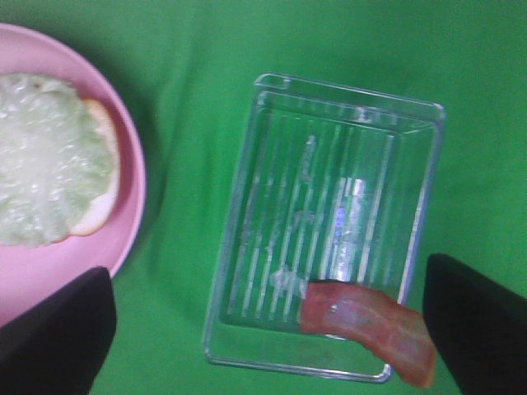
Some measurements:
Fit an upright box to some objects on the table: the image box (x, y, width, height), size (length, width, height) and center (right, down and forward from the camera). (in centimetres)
clear plastic container: [204, 74, 240, 309]; [21.6, 15.1, 4.5]; [4.9, 3.1, 30.4] cm

